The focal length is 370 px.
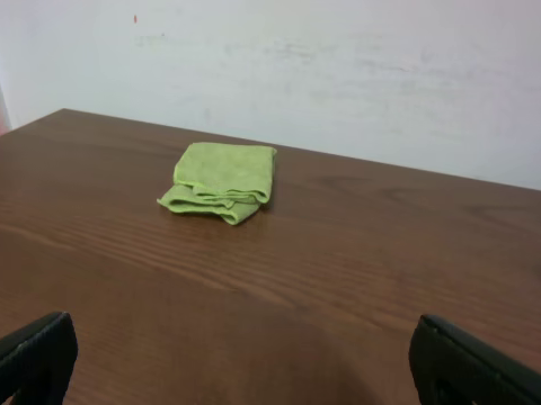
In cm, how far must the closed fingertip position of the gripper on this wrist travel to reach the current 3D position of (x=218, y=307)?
23.2

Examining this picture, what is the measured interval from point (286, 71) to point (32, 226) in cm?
43.3

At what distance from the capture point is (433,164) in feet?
2.026

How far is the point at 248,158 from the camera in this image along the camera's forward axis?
48.0cm

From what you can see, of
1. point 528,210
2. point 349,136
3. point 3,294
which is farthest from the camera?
point 349,136

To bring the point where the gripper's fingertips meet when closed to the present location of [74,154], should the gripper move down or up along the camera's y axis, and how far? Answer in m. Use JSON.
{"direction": "up", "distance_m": 0.107}

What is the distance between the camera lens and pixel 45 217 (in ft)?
1.292

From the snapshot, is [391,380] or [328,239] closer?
[391,380]

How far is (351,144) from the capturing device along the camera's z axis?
2.073 feet

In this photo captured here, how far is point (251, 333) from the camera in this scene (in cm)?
29.8

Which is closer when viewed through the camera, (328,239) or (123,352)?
(123,352)

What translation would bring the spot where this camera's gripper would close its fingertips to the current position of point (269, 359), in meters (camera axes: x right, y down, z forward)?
(0.008, 0.087, 0.185)

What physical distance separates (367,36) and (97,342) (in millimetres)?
530

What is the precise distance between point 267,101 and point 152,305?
0.424 metres

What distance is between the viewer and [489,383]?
0.070 metres

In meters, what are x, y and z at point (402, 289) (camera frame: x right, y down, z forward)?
(0.127, 0.084, 0.363)

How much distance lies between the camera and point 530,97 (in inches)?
21.43

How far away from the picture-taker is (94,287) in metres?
0.319

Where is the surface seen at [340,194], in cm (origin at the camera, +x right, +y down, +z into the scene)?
(9.5, -1.2, 50.9)

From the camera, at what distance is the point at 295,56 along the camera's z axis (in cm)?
58.6

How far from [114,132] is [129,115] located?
0.100m

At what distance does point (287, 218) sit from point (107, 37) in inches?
19.23

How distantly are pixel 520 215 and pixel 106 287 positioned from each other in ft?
1.704

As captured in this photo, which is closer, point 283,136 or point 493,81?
point 493,81

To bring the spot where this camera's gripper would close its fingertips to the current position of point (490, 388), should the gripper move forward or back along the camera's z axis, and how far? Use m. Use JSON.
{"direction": "back", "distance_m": 0.025}

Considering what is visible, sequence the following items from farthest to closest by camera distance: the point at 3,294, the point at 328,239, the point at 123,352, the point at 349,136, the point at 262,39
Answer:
the point at 349,136, the point at 262,39, the point at 328,239, the point at 3,294, the point at 123,352

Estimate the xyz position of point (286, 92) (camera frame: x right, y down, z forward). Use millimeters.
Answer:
(26, -183, 615)
